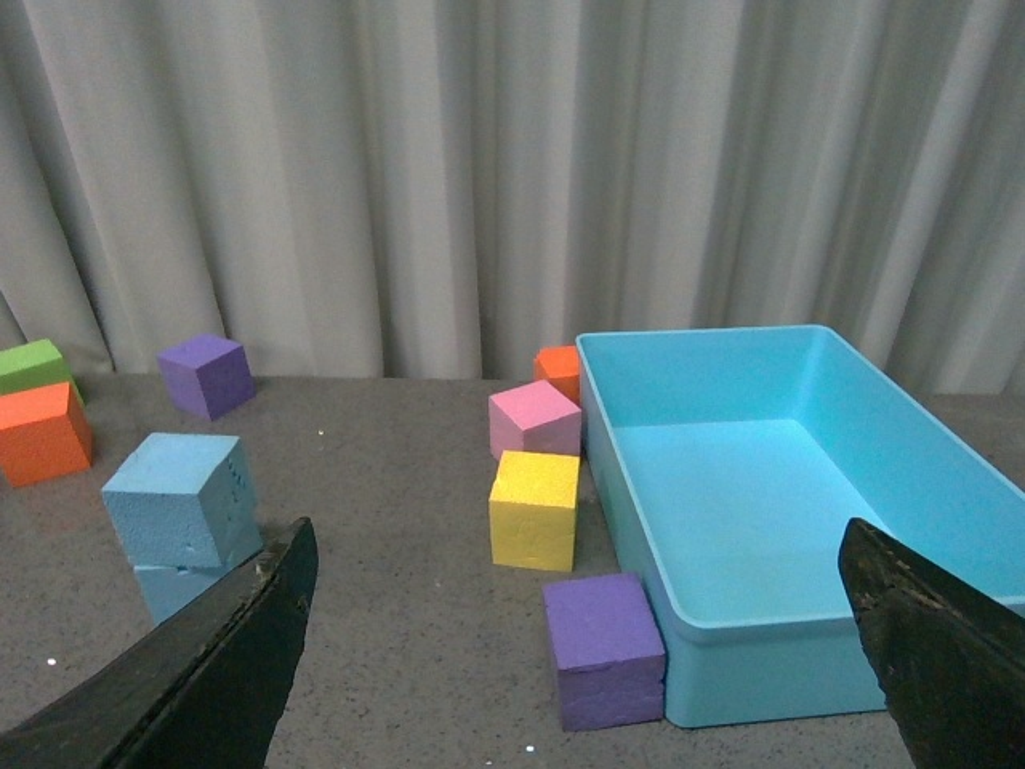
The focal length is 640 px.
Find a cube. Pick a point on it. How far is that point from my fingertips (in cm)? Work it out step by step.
Where the fingertips would meet: pixel (563, 535), depth ≈ 10.0 cm
Cube: pixel (602, 632), depth ≈ 34.8 cm
Ahead = object depth - fingertip depth = 34.8 - 10.0 = 24.8 cm
Right of the fingertips ≈ 4.1 cm
Down from the fingertips ≈ 10.9 cm
Total distance = sqrt(ahead^2 + right^2 + down^2) = sqrt(24.8^2 + 4.1^2 + 10.9^2) = 27.4 cm
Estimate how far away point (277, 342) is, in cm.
71.5
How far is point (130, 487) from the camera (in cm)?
36.4
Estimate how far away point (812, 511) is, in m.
0.52
